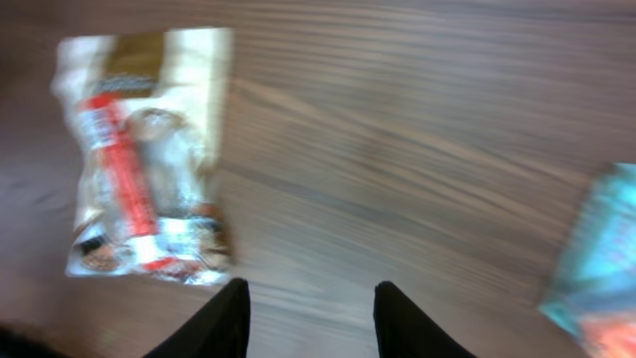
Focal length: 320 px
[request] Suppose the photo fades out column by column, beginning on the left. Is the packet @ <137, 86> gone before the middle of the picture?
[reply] yes
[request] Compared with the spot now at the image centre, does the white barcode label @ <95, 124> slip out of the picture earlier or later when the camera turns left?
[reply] later
